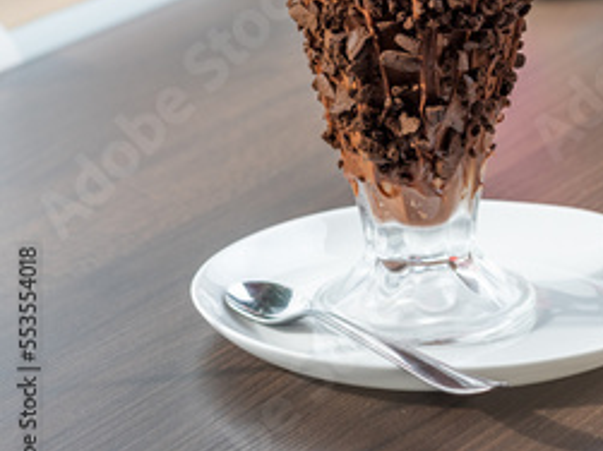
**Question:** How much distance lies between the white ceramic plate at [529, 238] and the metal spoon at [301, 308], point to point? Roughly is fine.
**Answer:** approximately 106 mm

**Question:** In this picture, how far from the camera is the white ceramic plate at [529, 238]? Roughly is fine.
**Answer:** approximately 932 mm

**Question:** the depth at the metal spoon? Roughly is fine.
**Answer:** approximately 872 mm

